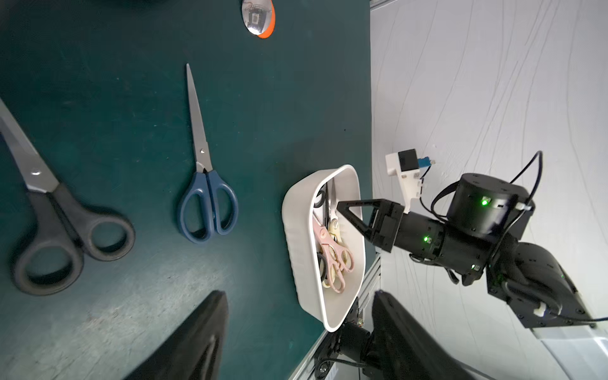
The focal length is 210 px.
Tool tip moves 57cm along its heading. Still short of the pink shears at column 325, row 245 afterwards? (Y/N)
N
Before grasping the pink shears at column 325, row 245, should you move the gripper right? (Y/N)
Y
